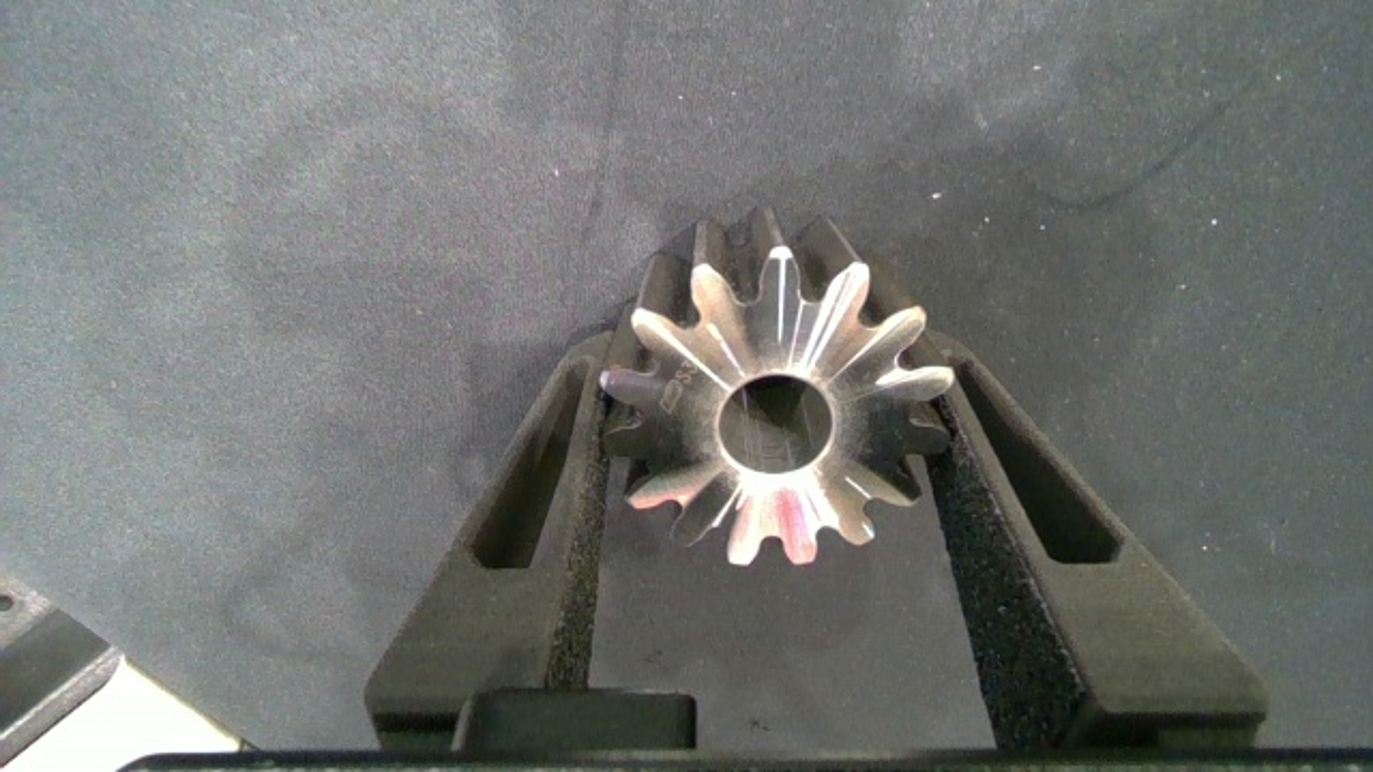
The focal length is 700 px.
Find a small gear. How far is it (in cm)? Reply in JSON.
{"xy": [775, 417], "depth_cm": 10.2}
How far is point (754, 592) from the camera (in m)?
0.151
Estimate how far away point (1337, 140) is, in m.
0.103
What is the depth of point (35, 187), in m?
0.118
